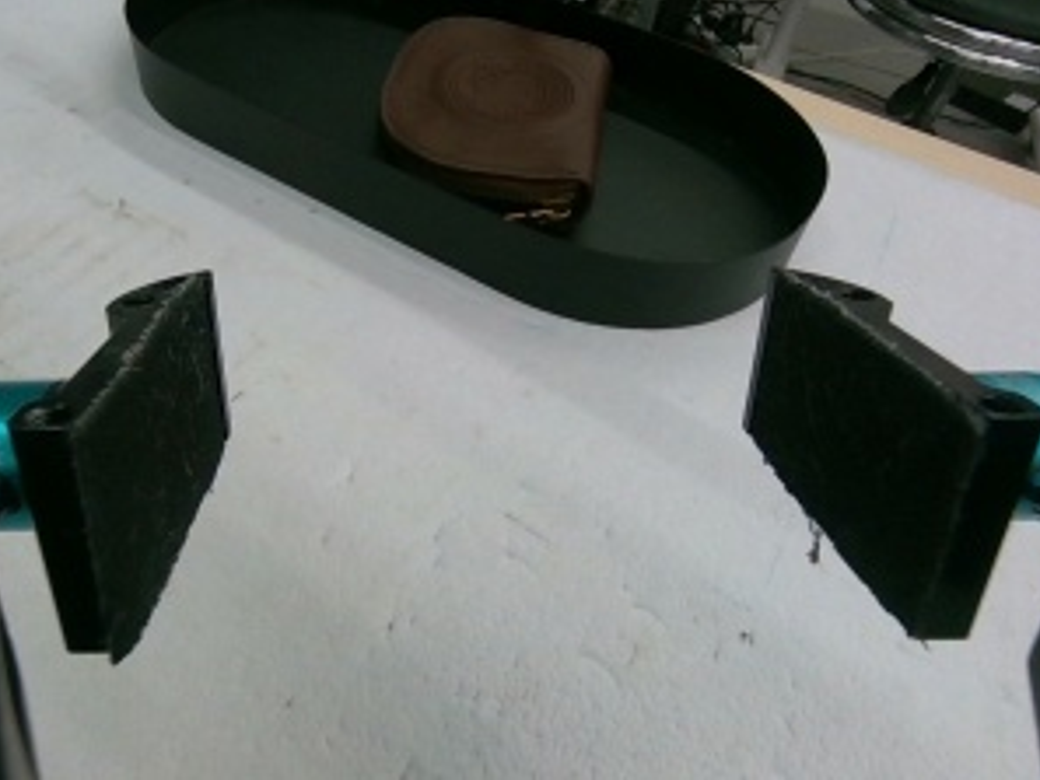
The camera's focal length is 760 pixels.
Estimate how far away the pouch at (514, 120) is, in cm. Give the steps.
True span ≈ 8.3 cm
Endpoints: (383, 87), (600, 143)
Span in pixels = √((600 - 383)² + (143 - 87)²) = 224 px
Depth = focal length · true span / span in pixels = 760 · 8.3 / 224 = 28.2 cm
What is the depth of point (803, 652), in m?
0.181
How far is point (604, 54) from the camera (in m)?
0.318
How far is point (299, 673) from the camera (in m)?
0.168
